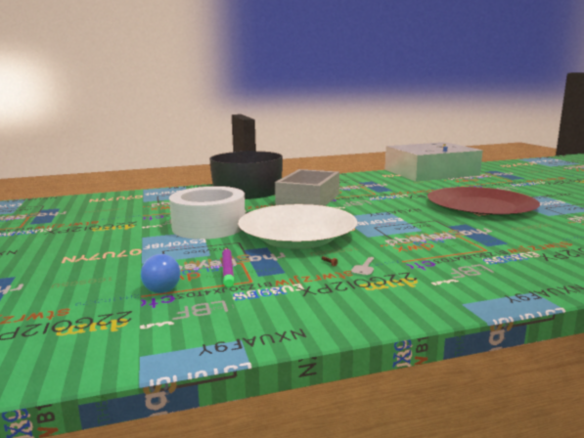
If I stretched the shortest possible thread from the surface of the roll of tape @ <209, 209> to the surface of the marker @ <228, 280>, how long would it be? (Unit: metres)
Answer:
0.058
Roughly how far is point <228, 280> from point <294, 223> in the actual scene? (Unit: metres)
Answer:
0.215
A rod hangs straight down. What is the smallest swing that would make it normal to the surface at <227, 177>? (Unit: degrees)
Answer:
86
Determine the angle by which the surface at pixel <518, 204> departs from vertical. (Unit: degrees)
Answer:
74
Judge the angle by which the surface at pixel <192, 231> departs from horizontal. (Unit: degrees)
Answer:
90
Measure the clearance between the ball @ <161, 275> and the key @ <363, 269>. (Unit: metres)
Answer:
0.185
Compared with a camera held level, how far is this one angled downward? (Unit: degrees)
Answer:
18
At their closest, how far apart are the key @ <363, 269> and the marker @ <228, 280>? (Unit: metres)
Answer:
0.129
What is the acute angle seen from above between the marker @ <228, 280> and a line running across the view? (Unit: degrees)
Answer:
81
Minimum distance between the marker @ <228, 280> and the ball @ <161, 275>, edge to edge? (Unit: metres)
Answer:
0.045
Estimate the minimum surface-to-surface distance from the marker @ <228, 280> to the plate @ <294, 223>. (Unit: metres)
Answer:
0.032
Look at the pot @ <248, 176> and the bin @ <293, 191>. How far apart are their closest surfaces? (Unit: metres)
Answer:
0.026
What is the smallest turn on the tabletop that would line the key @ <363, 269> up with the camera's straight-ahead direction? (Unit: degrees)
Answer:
25
